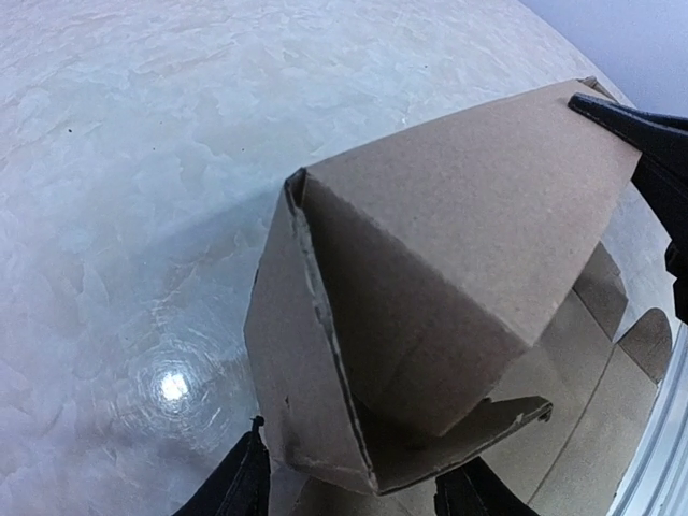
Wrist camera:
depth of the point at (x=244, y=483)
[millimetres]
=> Depth: 72 mm.
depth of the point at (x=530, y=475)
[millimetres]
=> Depth: 146 mm.
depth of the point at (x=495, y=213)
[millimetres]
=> Depth: 64 mm.
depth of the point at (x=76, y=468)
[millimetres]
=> Depth: 105 mm.
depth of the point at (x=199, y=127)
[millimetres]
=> Depth: 194 mm.
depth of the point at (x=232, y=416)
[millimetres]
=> Depth: 134 mm.
